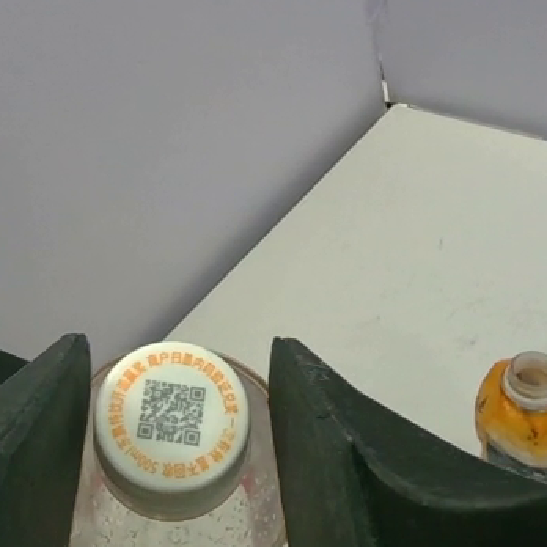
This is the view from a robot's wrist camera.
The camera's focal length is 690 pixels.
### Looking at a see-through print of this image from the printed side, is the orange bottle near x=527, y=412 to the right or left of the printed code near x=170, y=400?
right

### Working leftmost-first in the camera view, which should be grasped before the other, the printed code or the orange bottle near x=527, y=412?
the printed code

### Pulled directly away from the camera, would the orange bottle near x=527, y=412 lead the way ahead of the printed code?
yes

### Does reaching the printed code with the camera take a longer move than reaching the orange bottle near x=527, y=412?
no

